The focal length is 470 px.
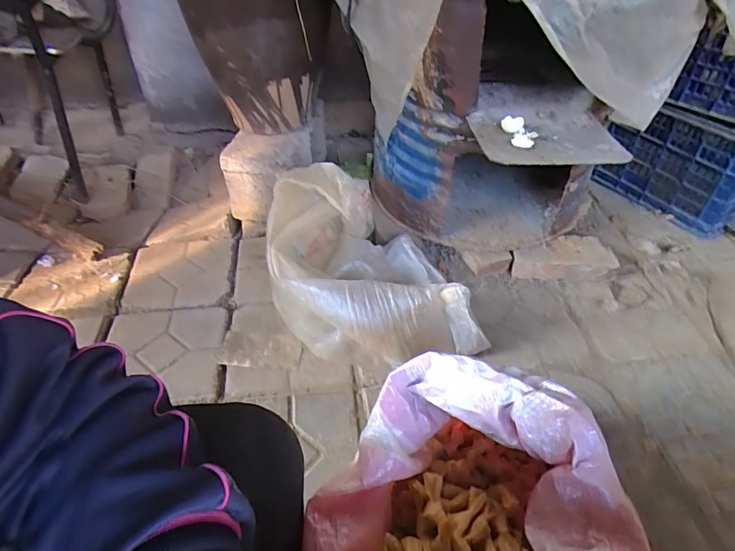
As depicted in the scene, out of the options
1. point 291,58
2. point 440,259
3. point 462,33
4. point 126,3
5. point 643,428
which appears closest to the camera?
point 462,33

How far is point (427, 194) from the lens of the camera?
106.1 centimetres

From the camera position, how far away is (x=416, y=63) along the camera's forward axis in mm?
787

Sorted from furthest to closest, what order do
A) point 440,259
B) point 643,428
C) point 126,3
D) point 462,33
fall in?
point 126,3 → point 440,259 → point 643,428 → point 462,33

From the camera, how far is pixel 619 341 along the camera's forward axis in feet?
3.226

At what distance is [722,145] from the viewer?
1.098 metres

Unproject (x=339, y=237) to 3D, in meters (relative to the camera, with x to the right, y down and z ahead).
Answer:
(-0.062, -0.084, 1.037)

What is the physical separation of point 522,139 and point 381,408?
0.543 metres

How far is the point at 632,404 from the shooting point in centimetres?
88.5

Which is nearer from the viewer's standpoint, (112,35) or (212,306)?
(212,306)

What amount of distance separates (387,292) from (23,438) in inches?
25.98

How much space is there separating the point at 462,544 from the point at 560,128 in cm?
70.3

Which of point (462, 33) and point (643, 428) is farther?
point (643, 428)

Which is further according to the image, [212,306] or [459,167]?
[459,167]

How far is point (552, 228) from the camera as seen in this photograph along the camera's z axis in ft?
3.625

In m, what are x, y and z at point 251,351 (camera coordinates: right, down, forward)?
(-0.233, 0.152, 0.935)

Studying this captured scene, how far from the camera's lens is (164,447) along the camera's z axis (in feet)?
0.879

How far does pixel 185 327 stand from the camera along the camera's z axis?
984 millimetres

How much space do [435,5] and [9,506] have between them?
772 mm

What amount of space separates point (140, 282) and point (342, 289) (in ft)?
1.735

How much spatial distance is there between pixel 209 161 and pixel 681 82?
1.292 m

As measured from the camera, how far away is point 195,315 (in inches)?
39.81

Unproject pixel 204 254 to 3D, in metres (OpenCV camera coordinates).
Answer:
(-0.404, -0.052, 1.160)
